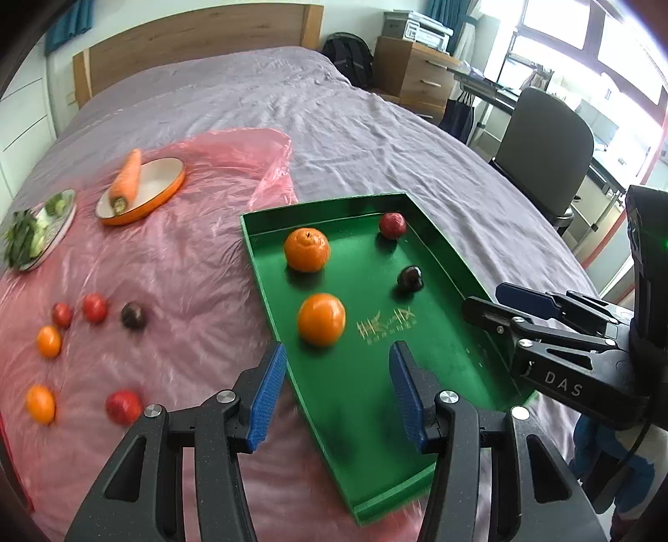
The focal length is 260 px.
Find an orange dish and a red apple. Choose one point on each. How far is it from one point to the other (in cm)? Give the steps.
Orange dish: pixel (161, 177), depth: about 32.4 cm
Red apple: pixel (393, 224), depth: about 29.1 cm
Difference in the image plane: about 36.7 cm
Depth difference = 32.4 - 29.1 = 3.3 cm
Straight-line distance = sqrt(difference in the image plane^2 + depth difference^2) = sqrt(36.7^2 + 3.3^2) = 36.8 cm
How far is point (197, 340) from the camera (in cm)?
19.7
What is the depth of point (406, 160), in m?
0.448
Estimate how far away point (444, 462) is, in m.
0.049
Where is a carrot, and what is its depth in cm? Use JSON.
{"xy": [124, 189], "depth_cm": 26.1}
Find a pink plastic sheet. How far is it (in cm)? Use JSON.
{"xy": [182, 262], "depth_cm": 23.9}
